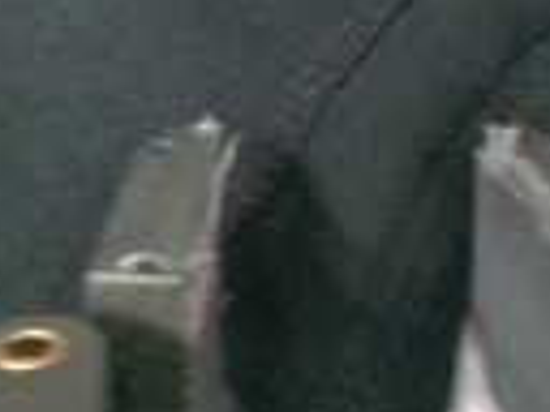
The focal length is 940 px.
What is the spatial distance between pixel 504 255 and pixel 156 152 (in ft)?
0.113

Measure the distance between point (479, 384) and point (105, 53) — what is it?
0.181 feet

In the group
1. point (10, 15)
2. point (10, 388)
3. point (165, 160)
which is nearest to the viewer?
point (10, 388)

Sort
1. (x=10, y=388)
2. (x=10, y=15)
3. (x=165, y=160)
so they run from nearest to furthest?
(x=10, y=388) → (x=165, y=160) → (x=10, y=15)

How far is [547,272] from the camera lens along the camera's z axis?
2.94 inches

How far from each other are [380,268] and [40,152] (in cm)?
4.0

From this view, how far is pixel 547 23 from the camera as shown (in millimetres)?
98

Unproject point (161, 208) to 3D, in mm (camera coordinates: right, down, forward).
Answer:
(-10, 0, 81)

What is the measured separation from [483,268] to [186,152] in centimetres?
3.0

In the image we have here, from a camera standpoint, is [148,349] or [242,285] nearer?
[148,349]

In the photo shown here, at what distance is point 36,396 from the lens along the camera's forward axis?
63 mm

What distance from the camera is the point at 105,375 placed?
65 millimetres

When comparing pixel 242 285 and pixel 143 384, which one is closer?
pixel 143 384

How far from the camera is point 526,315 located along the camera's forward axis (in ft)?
0.260

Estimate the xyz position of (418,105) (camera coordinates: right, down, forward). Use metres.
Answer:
(0.015, -0.010, 0.096)

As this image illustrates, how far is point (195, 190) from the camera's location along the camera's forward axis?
0.083m

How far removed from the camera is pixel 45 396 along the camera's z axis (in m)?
0.063

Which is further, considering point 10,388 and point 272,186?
point 272,186

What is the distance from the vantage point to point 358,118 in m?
0.096

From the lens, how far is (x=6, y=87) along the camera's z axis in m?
0.109

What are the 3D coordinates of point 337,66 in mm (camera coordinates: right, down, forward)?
(7, -15, 99)

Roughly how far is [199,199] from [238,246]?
0.51 inches
